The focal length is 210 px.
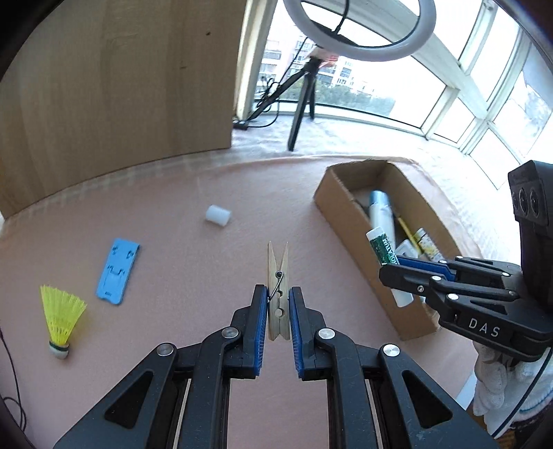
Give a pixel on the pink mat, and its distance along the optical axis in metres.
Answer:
(194, 276), 0.219 metres

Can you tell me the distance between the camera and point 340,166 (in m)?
0.28

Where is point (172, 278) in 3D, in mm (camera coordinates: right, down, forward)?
(-116, 47, 211)

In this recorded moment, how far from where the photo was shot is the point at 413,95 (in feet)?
1.92

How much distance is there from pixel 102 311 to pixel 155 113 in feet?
0.92

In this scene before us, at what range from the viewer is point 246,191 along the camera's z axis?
302mm

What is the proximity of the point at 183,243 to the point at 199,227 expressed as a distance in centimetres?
3.0

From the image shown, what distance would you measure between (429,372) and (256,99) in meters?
0.60

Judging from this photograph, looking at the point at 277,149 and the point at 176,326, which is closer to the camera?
the point at 176,326

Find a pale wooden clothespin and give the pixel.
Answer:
(277, 287)

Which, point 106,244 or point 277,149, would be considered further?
point 277,149

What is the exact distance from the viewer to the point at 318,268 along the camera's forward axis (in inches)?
10.23

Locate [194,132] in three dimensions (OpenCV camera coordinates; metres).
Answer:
(-0.137, -0.169, 0.301)

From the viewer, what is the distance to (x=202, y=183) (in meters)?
0.29

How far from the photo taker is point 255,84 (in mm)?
351

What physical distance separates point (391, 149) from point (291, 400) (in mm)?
642

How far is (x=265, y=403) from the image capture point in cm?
16.2

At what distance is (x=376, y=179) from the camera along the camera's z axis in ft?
1.21
